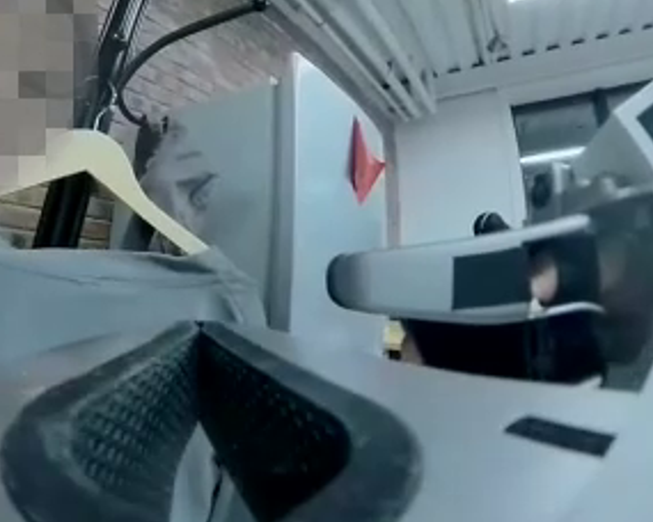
| est. distance the spot at (358, 152) to the garment @ (5, 305) | 0.68 m |
| the spot at (358, 152) distance to camera | 0.74 m |
| the spot at (514, 133) distance from lens | 3.18 m |
